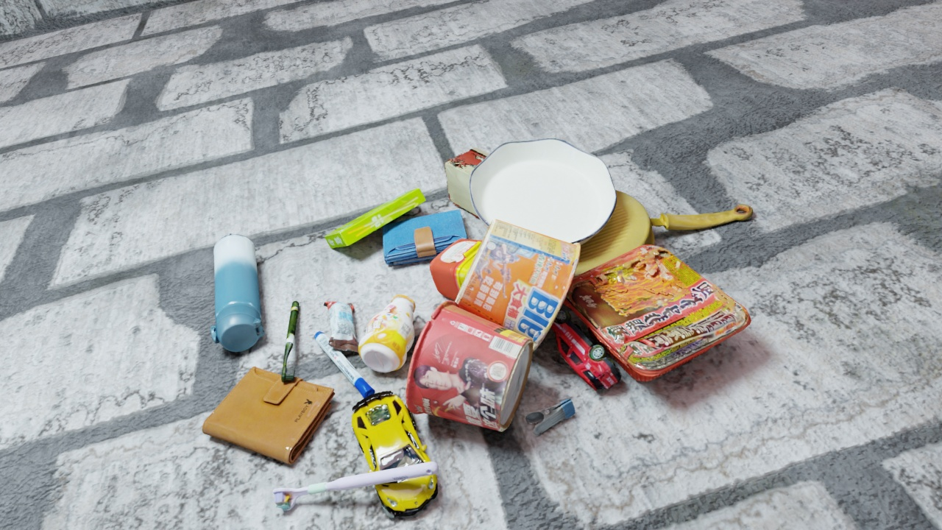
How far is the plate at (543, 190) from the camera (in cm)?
96.1
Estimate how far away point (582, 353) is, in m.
0.796
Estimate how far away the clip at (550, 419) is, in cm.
76.9
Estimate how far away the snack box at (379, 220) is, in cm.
109.5
